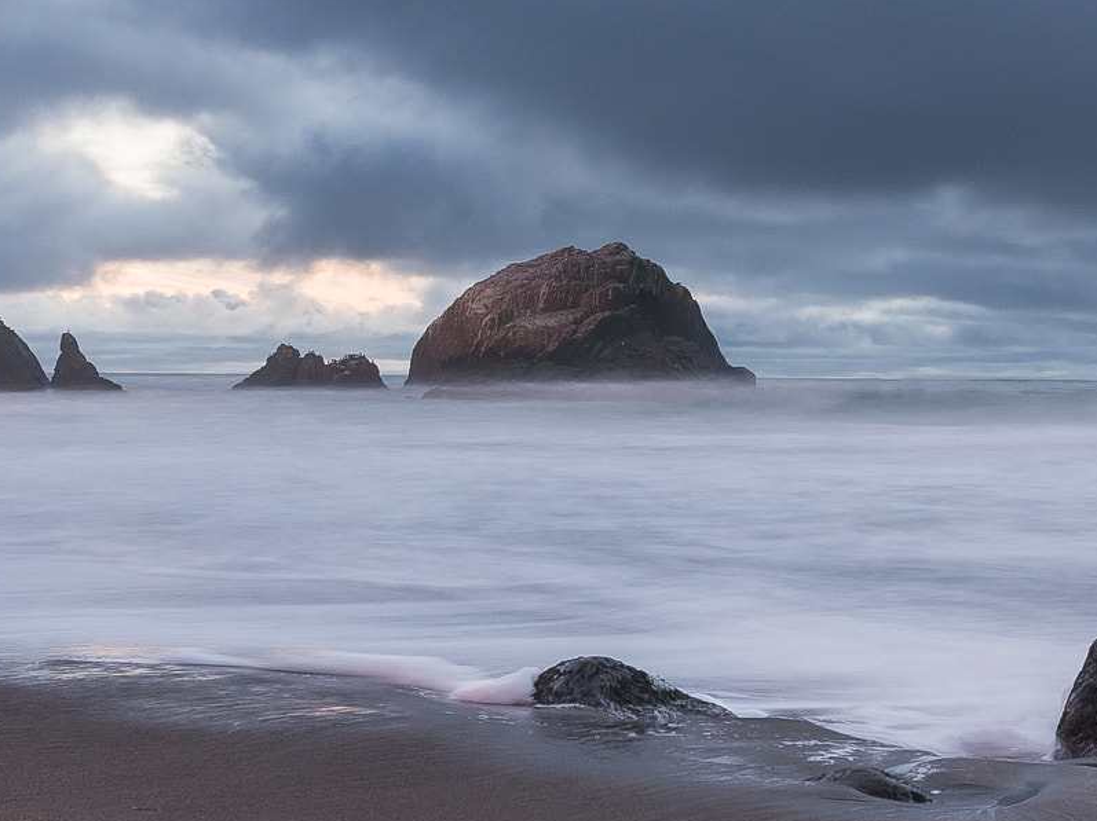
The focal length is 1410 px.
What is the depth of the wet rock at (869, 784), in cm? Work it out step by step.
Edges: (827, 771), (931, 799)
Actual size ≈ 32.4 cm
Size in the image = sqrt((931 - 827)^2 + (799 - 771)^2) = 108 px
Depth = focal length * actual size / size in the image = 1410 * 32.4 / 108 = 423.0 cm
